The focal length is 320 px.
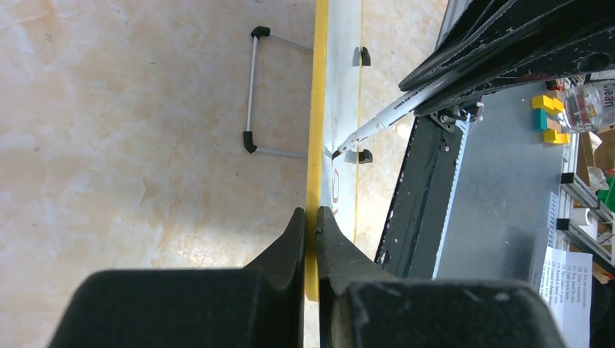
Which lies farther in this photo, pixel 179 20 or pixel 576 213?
pixel 576 213

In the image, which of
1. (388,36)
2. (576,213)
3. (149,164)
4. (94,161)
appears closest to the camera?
(94,161)

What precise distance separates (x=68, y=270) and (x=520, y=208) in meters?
0.769

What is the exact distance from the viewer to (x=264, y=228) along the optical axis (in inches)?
14.56

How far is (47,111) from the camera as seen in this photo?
27.7 cm

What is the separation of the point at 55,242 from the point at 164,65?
19.4 cm

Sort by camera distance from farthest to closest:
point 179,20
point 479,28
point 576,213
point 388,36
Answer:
1. point 576,213
2. point 388,36
3. point 179,20
4. point 479,28

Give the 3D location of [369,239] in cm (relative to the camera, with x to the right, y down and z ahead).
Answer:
(8.8, 9.4, 45.0)

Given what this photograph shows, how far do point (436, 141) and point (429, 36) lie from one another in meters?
0.197

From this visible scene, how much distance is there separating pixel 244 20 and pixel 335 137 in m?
0.267

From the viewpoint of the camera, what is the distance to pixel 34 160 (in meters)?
0.269

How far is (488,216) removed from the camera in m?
0.601

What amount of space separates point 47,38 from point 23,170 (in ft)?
0.392

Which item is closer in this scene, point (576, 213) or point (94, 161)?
point (94, 161)

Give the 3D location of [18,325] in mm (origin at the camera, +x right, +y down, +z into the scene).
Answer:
(-230, 121, 254)

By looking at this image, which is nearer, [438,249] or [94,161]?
[94,161]

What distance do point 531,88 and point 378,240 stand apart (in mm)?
614

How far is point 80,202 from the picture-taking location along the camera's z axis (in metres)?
0.282

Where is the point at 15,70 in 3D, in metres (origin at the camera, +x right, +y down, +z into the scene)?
(-0.246, -0.087, 0.269)

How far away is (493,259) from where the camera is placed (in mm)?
592

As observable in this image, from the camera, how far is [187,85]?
341 mm

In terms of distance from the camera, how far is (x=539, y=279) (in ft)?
2.000

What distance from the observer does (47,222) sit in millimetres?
269
